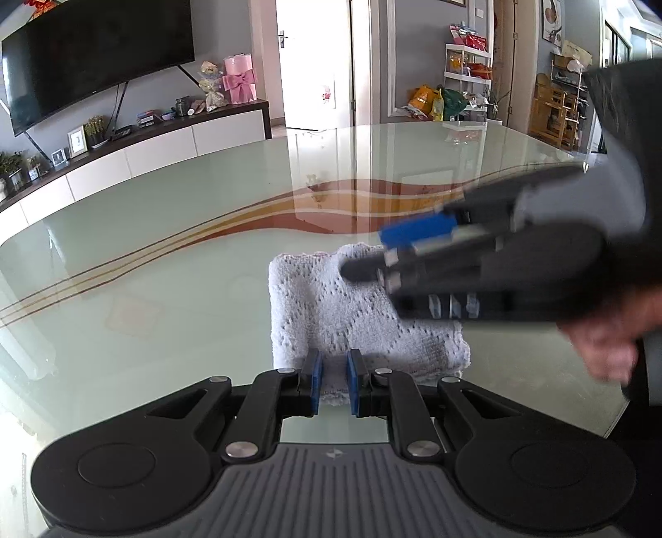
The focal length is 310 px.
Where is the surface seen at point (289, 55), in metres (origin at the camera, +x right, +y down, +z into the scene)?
(-0.376, -1.983, 2.087)

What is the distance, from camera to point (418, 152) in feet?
1.607

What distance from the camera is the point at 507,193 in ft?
0.502

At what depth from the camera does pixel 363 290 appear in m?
0.157

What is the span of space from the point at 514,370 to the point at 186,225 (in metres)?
0.344

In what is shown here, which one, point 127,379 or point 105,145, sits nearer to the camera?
point 127,379

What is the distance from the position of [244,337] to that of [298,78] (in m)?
2.721

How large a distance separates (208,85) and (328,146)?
1376mm

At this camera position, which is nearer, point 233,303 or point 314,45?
point 233,303

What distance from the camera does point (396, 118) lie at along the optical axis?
6.622 feet

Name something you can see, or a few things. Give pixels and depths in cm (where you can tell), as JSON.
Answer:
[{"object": "pale green glass table", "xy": [166, 257]}, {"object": "white knitted towel", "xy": [331, 306], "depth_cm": 15.8}, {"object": "low white cabinet", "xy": [145, 153], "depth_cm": 124.3}]

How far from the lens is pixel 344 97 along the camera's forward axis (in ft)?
6.758

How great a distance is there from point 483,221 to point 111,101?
1985 millimetres

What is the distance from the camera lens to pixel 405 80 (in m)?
1.831

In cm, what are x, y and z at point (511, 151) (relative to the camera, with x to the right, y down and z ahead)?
(38.9, -30.0, 55.4)

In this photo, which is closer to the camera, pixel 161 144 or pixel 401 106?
pixel 161 144

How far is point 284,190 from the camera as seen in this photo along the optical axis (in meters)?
0.371

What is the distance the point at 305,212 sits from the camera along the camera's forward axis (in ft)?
1.068
